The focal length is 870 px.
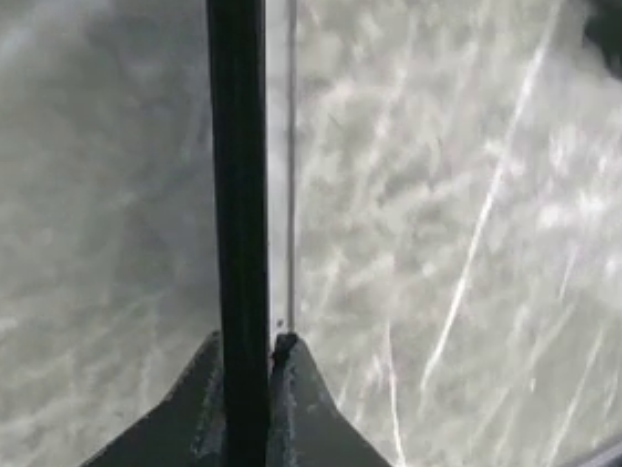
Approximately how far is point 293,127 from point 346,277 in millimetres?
75

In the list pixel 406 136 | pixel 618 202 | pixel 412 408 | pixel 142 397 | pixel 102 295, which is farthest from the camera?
pixel 618 202

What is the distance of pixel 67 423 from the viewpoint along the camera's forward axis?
320 mm

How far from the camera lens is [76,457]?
32.7 cm

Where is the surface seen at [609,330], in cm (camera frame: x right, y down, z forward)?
(17.1, 5.6, 49.7)

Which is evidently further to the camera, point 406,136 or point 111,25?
point 406,136

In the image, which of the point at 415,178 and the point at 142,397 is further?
the point at 415,178

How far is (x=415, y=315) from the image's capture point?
15.84 inches

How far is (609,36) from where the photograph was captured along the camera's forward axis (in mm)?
345

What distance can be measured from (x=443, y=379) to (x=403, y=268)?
0.245ft

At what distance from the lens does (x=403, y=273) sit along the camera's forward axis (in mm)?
389

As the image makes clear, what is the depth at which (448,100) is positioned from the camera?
0.367 m

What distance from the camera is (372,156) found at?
1.166ft

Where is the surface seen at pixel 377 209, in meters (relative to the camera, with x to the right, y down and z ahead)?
(0.028, -0.010, 0.366)

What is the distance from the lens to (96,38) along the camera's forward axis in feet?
0.906

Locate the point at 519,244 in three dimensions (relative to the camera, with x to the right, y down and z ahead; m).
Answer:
(0.102, 0.006, 0.426)

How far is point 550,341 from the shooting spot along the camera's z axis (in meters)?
0.469

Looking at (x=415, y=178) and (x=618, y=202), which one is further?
(x=618, y=202)

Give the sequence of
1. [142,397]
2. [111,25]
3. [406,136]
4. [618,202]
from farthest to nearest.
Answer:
[618,202], [406,136], [142,397], [111,25]

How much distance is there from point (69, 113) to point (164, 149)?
0.037 metres

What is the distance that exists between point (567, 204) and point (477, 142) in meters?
0.079

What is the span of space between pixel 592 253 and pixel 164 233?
0.249m

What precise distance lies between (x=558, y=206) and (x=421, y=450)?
0.141 metres
